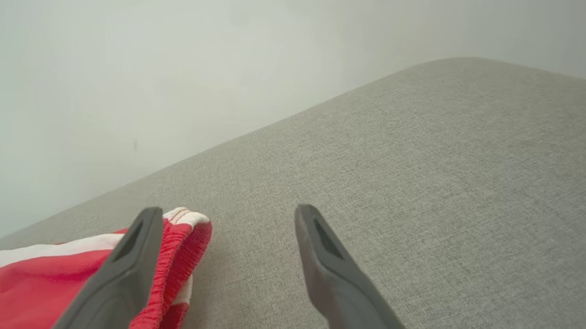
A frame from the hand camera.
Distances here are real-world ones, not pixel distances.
The distance from point (564, 185) to point (224, 44) is 47.8 cm.
The distance from the camera to point (221, 196) is 29.4 cm.
Depth-wise, of point (491, 260) and point (17, 223), the nearer is point (491, 260).
By my estimate, point (157, 49) is 52.9 cm from the camera.
From the viewpoint of this photo, point (564, 185) is 21.9 cm away.
By my estimate, point (564, 127) is 27.1 cm from the camera.
The distance between the lens and point (224, 44) is 55.4 cm.
